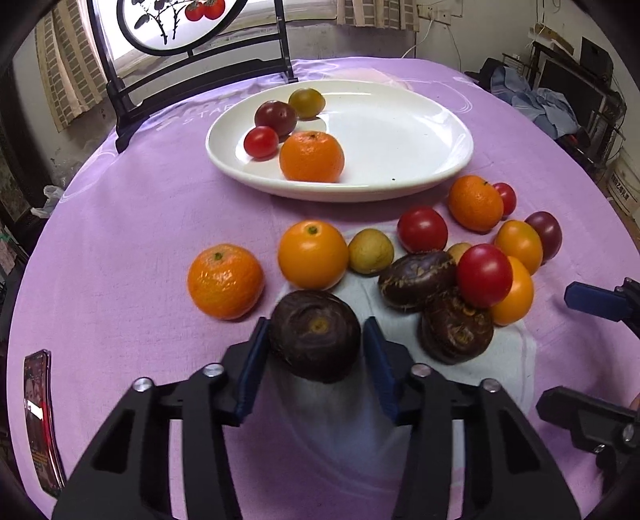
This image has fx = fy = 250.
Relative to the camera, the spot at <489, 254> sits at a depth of 9.2 centimeters.
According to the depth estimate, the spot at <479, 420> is 5.3 centimeters from the camera.
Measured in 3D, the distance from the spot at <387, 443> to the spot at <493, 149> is 30.9 centimeters.
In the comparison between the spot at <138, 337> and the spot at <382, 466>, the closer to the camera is the spot at <382, 466>.
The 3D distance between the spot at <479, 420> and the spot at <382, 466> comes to 5.9 centimeters.
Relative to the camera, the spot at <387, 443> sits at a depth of 9.1 centimeters.
